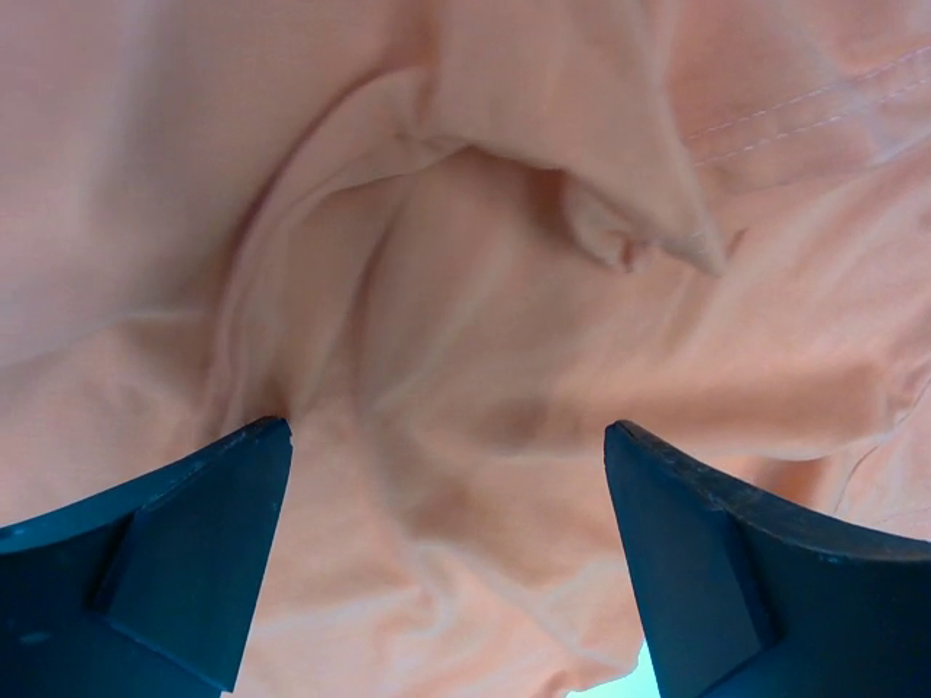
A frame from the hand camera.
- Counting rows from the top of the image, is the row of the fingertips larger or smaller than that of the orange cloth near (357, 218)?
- larger
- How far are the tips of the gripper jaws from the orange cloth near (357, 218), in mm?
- 57mm
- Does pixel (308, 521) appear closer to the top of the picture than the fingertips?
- no
